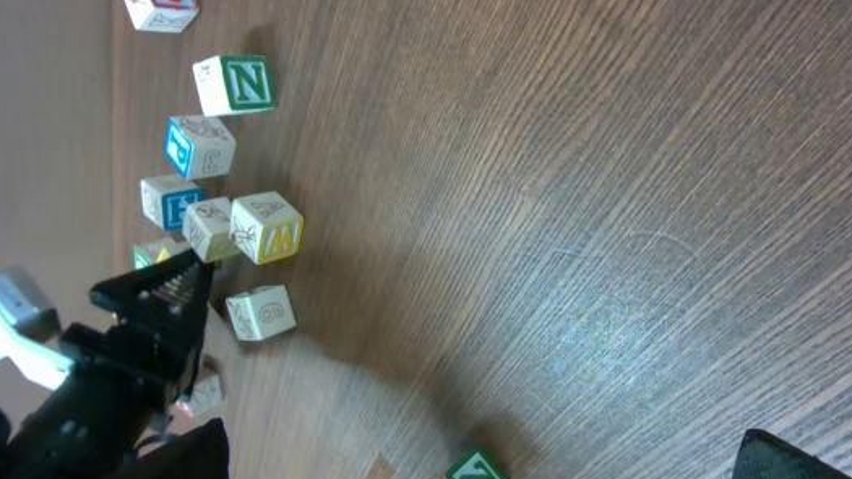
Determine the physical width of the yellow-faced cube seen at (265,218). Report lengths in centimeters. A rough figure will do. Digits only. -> 4
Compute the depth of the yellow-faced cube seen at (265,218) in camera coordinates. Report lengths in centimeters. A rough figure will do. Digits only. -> 31
